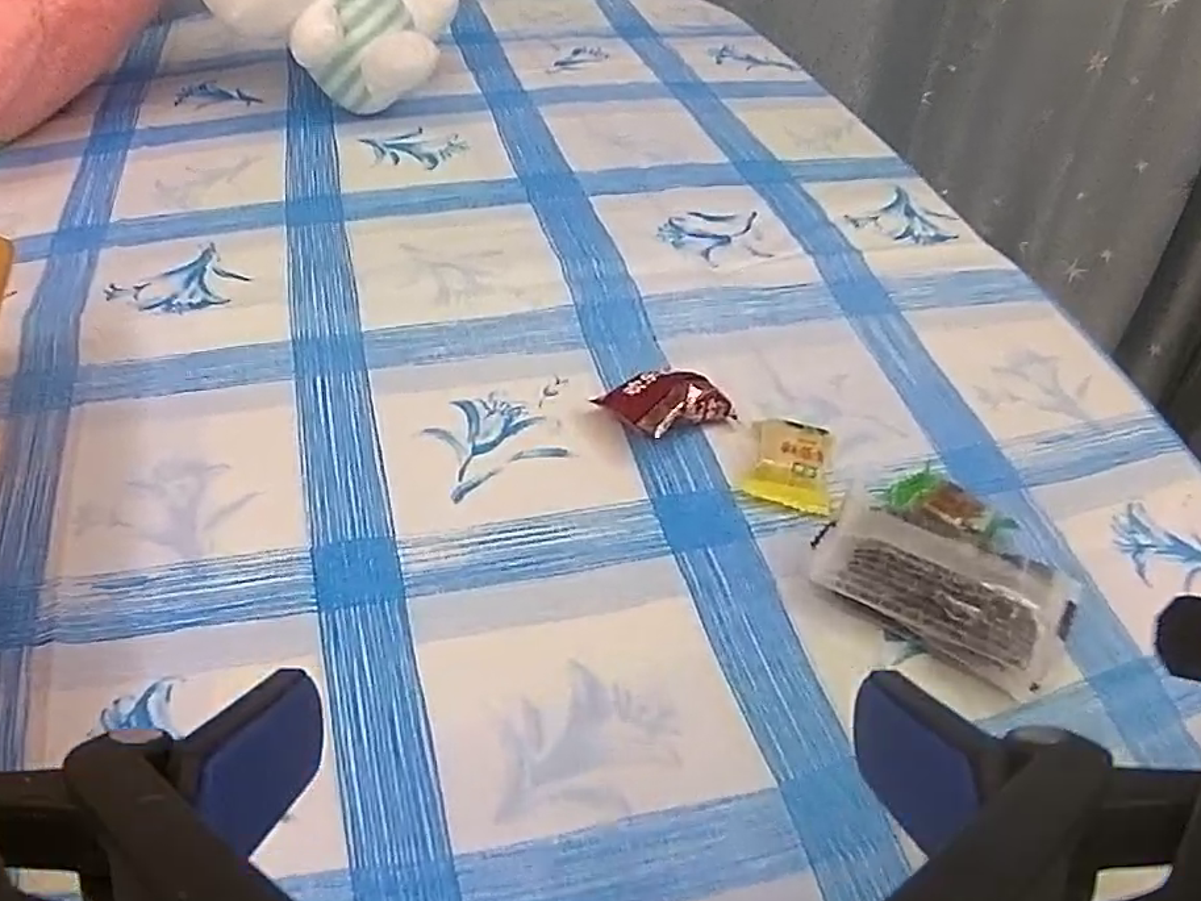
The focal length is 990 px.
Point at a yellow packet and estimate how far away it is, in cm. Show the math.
Location: (789, 459)
Endpoints: (752, 455), (830, 476)
Size in the image = √((830 − 752)² + (476 − 455)²) = 81 px
Actual size ≈ 2.9 cm
Depth = focal length × actual size ÷ size in the image = 990 × 2.9 ÷ 81 = 35.4 cm
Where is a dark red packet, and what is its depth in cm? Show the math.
Location: (664, 404)
Endpoints: (611, 415), (721, 390)
Size in the image = √((721 − 611)² + (415 − 390)²) = 113 px
Actual size ≈ 4.2 cm
Depth = focal length × actual size ÷ size in the image = 990 × 4.2 ÷ 113 = 36.8 cm
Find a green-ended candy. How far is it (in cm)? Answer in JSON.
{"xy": [943, 512], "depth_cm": 31.9}
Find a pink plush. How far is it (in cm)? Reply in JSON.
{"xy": [20, 23], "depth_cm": 42.8}
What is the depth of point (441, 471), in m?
0.34
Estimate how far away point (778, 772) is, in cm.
26.2
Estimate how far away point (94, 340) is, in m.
0.37
